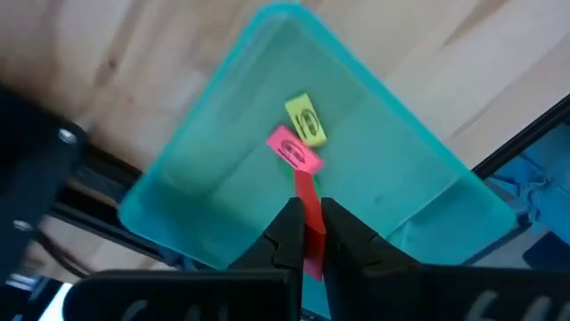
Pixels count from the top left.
The physical width of the pink eraser near (283,143) comes out to 2 centimetres.
Physically, the pink eraser near (283,143) is about 5 centimetres in length.
The yellow eraser near (299,108) measures 2 centimetres across.
Of the pink eraser near (283,143) and the small red eraser block near (315,232), the more remote from the camera is the pink eraser.
The overall length of the yellow eraser near (299,108) works out to 4 centimetres.
